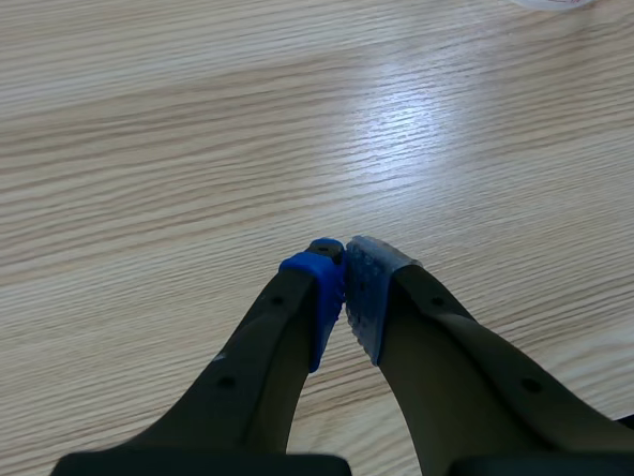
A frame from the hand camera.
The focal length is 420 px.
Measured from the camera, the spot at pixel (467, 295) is 187 millimetres away.
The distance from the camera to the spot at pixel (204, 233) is 188 millimetres.
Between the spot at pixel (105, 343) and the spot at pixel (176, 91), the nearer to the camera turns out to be the spot at pixel (105, 343).
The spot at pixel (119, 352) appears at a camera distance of 173 millimetres.
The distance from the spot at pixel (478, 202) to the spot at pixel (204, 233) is 128 millimetres.
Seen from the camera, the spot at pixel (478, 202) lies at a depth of 198 millimetres.
